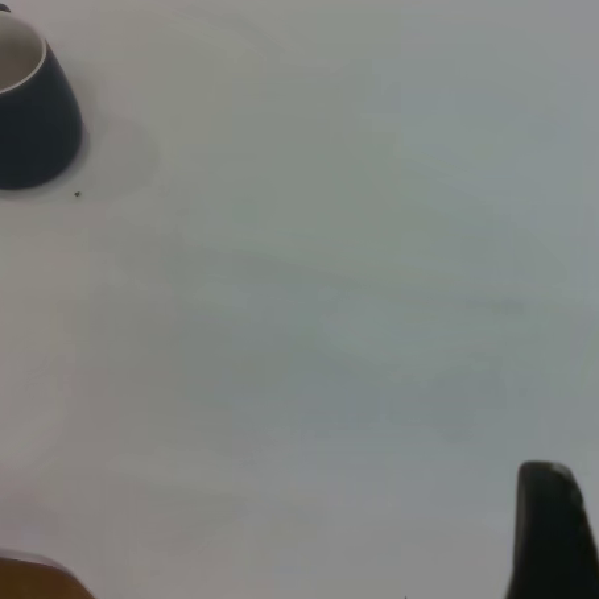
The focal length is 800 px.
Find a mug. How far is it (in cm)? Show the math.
Position in the image: (29, 116)
Edges: (31, 25), (31, 186)
Size in the image = 186 − 25 = 161 px
True size ≈ 10.4 cm
Depth = focal length × true size / size in the image = 800 × 10.4 / 161 = 51.7 cm
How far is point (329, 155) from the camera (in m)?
0.585
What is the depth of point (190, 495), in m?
0.459
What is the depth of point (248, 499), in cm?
46.1
